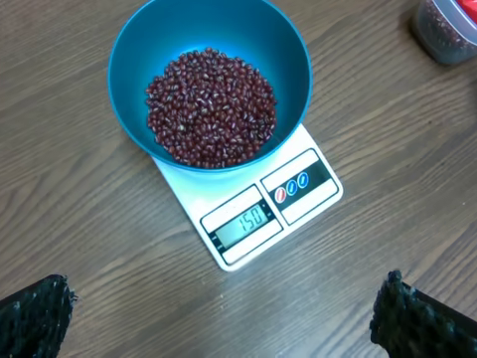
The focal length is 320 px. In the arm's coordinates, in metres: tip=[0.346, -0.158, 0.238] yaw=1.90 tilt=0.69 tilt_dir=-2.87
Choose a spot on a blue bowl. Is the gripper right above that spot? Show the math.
Blue bowl: pixel (243, 28)
Where the gripper would land: (214, 267)
Offset right in the image ≈ 0.022 m
Offset up in the image ≈ 0.225 m
Image right, in the arm's axes = (cos(yaw), sin(yaw)) = (cos(1.90), sin(1.90)) = (-0.323, 0.946)
Image up, in the arm's axes = (-sin(yaw), cos(yaw)) = (-0.946, -0.323)
Move = offset right * image right + offset up * image up = 0.022 * (-0.323, 0.946) + 0.225 * (-0.946, -0.323) = (-0.220, -0.052) m
Goal = tip + move = (0.346, -0.158) + (-0.220, -0.052) = (0.126, -0.210) m
Length of the move = sqrt((-0.220)^2 + (-0.052)^2) = 0.226 m
Lined up (within 0.02 m)? 0.226 >= 0.02, so no
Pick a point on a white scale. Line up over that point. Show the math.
White scale: pixel (248, 204)
Where the gripper would land: (214, 267)
Offset right in the image ≈ 0.033 m
Offset up in the image ≈ 0.063 m
Image right, in the arm's axes = (cos(yaw), sin(yaw)) = (cos(1.90), sin(1.90)) = (-0.323, 0.946)
Image up, in the arm's axes = (-sin(yaw), cos(yaw)) = (-0.946, -0.323)
Move = offset right * image right + offset up * image up = 0.033 * (-0.323, 0.946) + 0.063 * (-0.946, -0.323) = (-0.070, 0.011) m
Goal = tip + move = (0.346, -0.158) + (-0.070, 0.011) = (0.276, -0.147) m
Length of the move = sqrt((-0.070)^2 + 0.011^2) = 0.071 m
Lined up before the move (within 0.02 m)? 0.071 >= 0.02, so no
